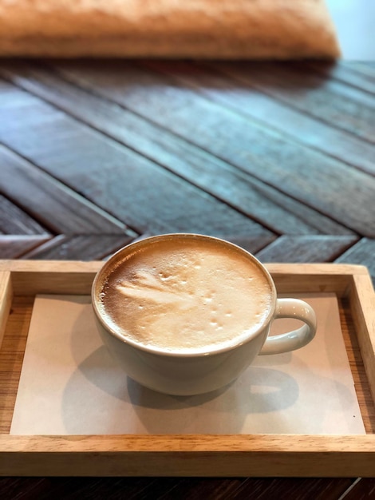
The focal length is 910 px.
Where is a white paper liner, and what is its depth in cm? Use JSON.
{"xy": [130, 406], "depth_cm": 53.8}
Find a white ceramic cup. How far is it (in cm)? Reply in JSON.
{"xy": [200, 363], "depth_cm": 49.6}
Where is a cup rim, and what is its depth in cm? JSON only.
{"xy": [161, 351], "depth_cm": 49.6}
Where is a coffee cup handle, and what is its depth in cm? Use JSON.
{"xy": [294, 335], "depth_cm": 54.5}
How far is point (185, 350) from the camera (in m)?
0.504
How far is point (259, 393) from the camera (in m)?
0.549
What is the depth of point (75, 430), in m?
0.524
